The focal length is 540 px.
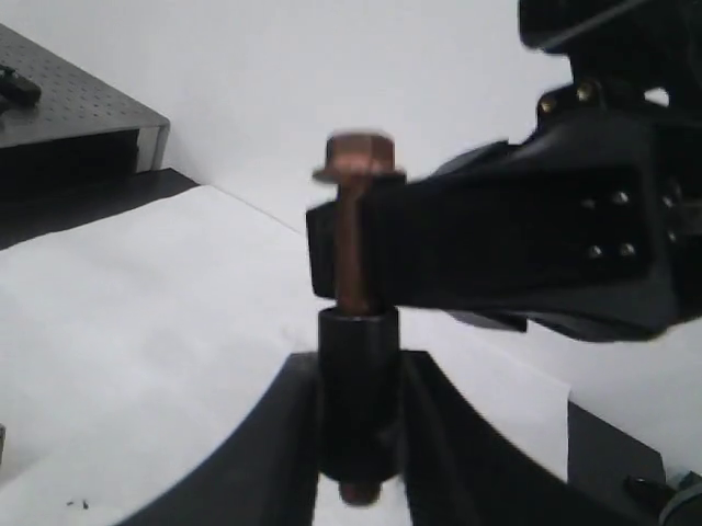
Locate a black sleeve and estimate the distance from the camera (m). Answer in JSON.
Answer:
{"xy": [358, 361], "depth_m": 0.107}

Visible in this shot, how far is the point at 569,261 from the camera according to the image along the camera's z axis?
0.418 ft

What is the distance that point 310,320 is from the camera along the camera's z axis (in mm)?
609

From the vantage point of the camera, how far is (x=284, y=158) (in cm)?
71.5

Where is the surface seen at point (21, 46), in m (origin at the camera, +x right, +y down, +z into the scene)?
(-0.479, -0.281, 0.793)

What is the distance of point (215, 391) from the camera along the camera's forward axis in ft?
1.554

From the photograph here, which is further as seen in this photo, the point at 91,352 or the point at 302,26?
the point at 302,26

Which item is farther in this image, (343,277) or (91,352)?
(91,352)

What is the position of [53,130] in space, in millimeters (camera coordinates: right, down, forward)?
(-336, -123, 616)

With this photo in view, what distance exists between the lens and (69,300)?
50.3cm

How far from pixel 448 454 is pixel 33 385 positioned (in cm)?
43.0

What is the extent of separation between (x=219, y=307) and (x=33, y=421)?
0.210 meters

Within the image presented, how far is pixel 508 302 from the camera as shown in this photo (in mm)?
126

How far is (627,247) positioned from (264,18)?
61.4 centimetres

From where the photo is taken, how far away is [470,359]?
2.215ft

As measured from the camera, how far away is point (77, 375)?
436 millimetres

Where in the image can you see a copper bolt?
(353,163)

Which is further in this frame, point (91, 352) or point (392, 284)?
point (91, 352)

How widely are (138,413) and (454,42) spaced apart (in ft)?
1.537
